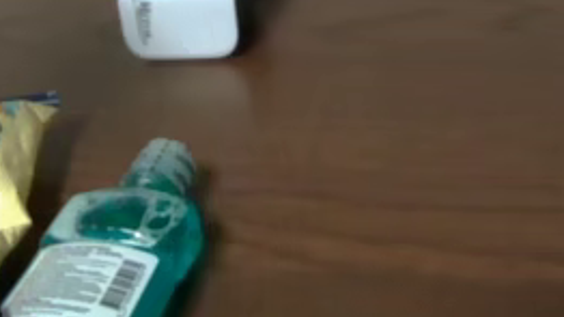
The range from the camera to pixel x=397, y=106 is 42 cm.
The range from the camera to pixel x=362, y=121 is 42 cm.
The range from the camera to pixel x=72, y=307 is 28 cm.
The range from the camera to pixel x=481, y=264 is 32 cm.
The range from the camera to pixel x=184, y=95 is 47 cm.
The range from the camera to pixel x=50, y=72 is 52 cm.
